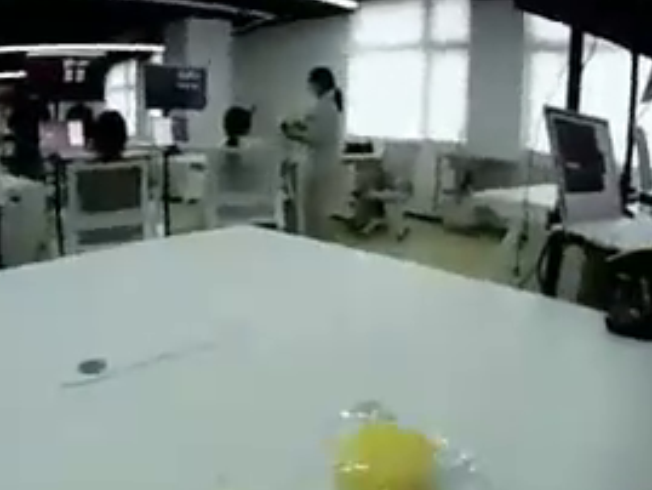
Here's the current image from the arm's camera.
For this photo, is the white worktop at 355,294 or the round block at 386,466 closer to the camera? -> The round block is the nearer one.
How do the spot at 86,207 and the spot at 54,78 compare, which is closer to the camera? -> The spot at 86,207 is nearer.
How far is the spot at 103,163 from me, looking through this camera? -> That's 7.9 ft.
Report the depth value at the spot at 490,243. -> Around 15.0 ft.
